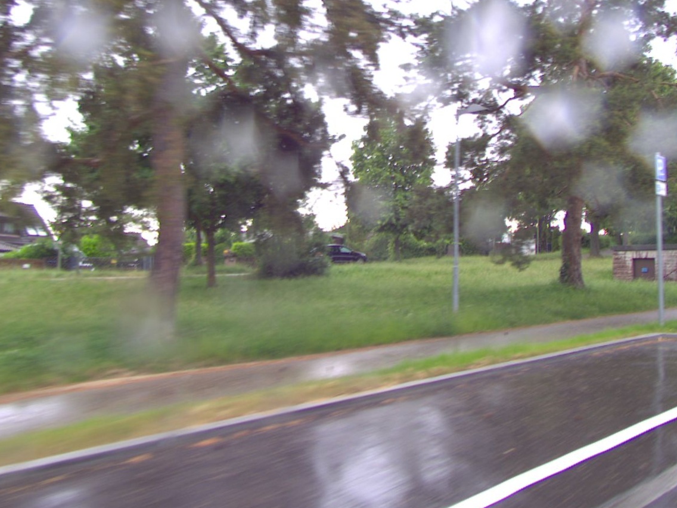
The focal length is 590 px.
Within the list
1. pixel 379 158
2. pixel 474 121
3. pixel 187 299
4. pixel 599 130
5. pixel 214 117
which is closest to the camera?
pixel 214 117

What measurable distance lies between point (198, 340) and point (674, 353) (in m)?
6.86

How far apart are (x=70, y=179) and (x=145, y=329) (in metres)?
2.94

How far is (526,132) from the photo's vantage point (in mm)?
11836

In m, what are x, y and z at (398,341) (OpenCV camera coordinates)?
(1.04, 1.46, 10.30)

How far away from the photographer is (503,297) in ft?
53.9

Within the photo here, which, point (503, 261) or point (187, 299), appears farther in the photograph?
point (187, 299)

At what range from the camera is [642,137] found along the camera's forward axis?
51.3 feet

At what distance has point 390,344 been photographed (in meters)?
9.97

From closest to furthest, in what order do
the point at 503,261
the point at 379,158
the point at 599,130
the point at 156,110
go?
the point at 156,110 → the point at 599,130 → the point at 503,261 → the point at 379,158

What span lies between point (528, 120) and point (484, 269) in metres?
17.3

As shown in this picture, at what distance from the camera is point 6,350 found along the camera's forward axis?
7958mm

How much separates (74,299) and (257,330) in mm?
8551

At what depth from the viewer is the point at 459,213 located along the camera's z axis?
1326 centimetres

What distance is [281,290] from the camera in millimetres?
19049

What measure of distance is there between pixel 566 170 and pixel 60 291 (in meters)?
15.3

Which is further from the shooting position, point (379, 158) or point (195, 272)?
point (379, 158)

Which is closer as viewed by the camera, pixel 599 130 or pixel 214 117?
pixel 214 117

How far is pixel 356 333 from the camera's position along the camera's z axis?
1005 cm

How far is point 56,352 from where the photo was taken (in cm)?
780

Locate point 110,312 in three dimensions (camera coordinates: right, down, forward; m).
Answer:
(-5.50, 1.36, 14.06)

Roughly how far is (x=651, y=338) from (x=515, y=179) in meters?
5.84

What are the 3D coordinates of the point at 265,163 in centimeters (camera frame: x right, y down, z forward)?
(-162, -192, 1304)
